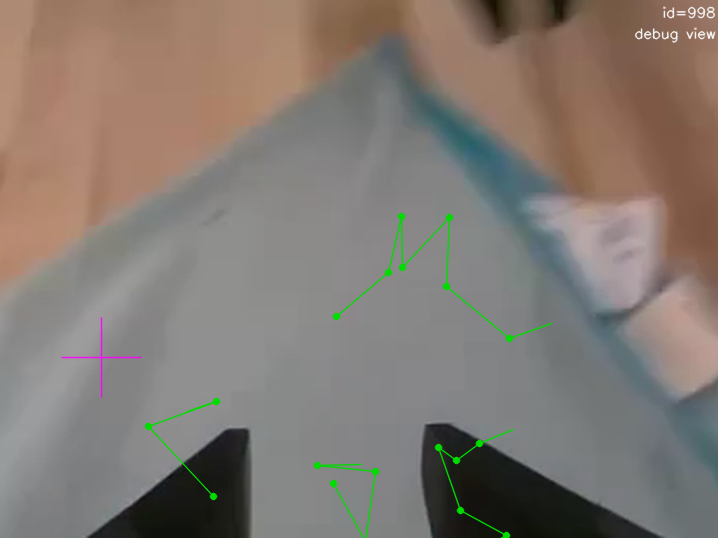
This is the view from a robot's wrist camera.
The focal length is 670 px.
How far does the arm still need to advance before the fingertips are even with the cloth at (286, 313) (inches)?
About 4.3 in
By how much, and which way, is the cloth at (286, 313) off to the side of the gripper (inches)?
0.2 in left
